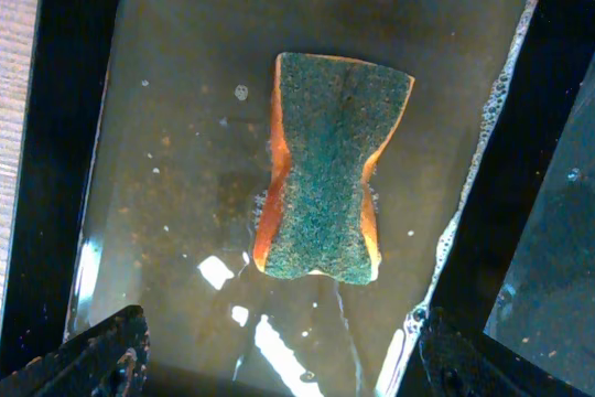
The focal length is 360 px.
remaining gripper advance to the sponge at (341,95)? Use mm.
about 66mm

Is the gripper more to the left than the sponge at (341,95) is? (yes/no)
yes

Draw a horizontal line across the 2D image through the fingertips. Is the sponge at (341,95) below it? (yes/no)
no

